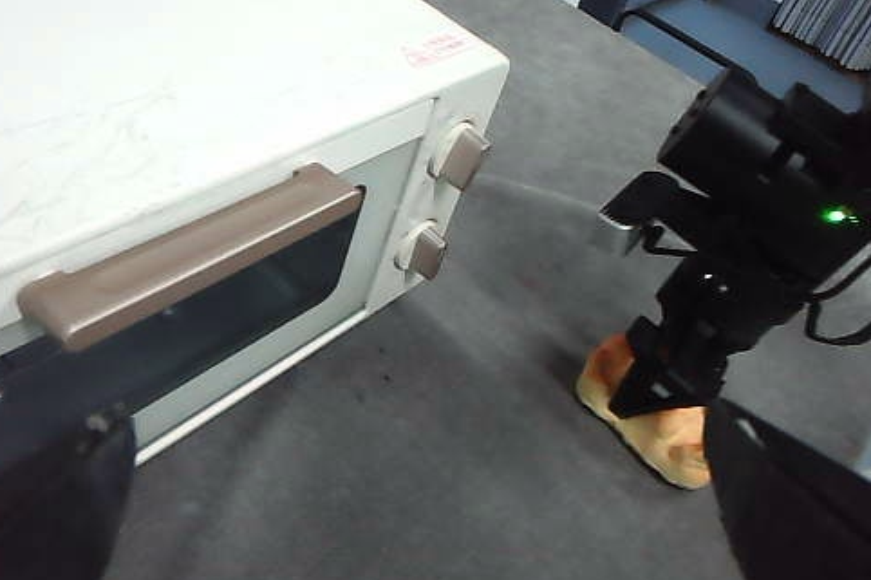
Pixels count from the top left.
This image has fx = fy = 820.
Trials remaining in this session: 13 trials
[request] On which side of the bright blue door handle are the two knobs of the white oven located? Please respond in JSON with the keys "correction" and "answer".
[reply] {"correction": "The door handle is brown, not bright blue.", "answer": "The two knobs are to the right of the handle."}
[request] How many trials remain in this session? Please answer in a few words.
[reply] 13 trials
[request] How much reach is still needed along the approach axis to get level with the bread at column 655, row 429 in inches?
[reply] 12.9 inches
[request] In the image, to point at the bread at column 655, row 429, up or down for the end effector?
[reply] down
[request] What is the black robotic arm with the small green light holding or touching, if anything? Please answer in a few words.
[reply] A piece of bread.
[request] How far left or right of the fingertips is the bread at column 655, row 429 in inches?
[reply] right by 5.6 inches
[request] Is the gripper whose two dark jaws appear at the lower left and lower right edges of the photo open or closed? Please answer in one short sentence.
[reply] The gripper is open.
